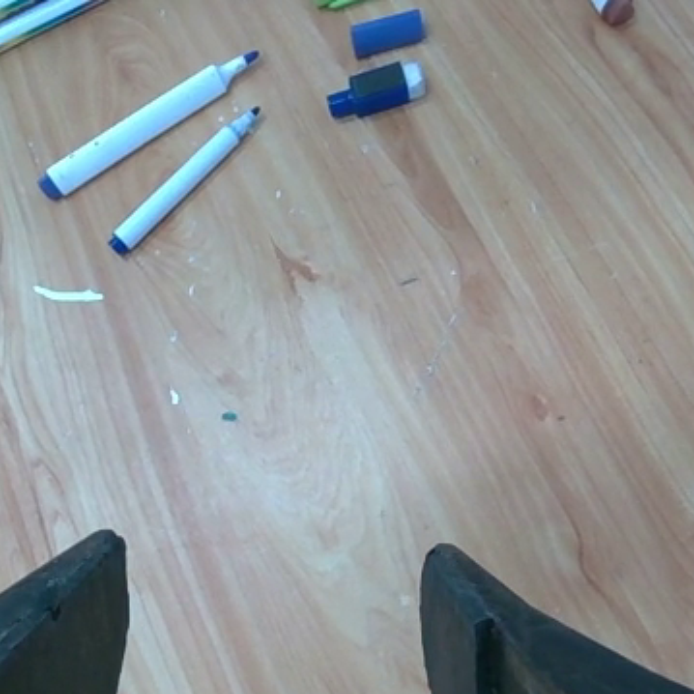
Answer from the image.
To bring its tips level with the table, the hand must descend 6.1 in.
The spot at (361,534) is 0.0 in above the table.
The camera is 11.7 in above the table.
